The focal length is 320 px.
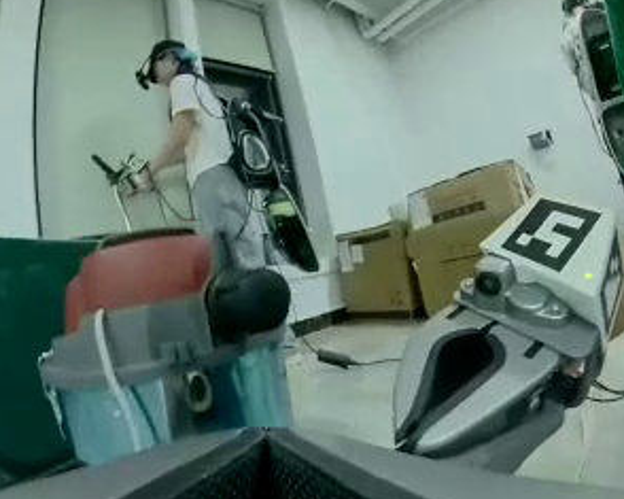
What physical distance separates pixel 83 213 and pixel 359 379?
1418 millimetres

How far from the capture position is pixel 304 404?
0.858m

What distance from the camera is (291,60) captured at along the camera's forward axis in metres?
2.210

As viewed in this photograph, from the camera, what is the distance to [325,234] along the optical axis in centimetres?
214.3

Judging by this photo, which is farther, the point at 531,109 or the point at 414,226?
the point at 531,109

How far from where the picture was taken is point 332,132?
90.25 inches

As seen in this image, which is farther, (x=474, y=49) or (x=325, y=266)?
(x=474, y=49)

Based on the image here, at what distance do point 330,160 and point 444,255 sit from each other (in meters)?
1.090

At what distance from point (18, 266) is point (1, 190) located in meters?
0.818

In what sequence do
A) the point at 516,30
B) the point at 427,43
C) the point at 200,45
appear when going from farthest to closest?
the point at 427,43
the point at 516,30
the point at 200,45

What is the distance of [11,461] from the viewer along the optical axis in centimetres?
44.4

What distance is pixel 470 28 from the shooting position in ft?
8.405

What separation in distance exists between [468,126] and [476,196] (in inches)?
68.03

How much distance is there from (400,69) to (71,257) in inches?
134.51

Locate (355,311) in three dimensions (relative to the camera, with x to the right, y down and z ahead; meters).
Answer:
(0.270, 0.373, 1.950)

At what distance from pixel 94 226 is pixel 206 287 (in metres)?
1.415

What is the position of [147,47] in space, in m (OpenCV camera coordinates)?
(-0.962, -1.271, 1.651)

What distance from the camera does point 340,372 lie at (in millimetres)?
1081

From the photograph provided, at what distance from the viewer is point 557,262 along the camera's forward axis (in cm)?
18.0

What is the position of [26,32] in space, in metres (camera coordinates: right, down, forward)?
(-1.335, -1.116, 1.045)

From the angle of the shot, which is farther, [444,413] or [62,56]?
[62,56]

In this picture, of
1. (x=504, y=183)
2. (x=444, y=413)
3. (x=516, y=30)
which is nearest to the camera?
(x=444, y=413)

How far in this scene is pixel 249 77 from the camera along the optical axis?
2.229 metres
